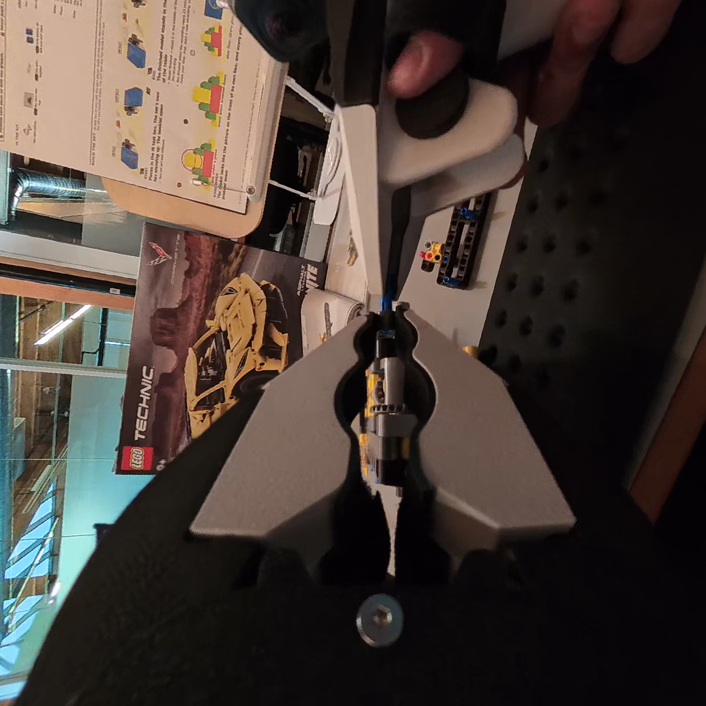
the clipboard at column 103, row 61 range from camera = 57.2 cm
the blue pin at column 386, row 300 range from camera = 14.5 cm
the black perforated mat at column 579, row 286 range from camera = 16.2 cm
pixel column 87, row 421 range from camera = 403.7 cm
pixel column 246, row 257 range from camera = 61.0 cm
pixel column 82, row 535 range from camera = 438.7 cm
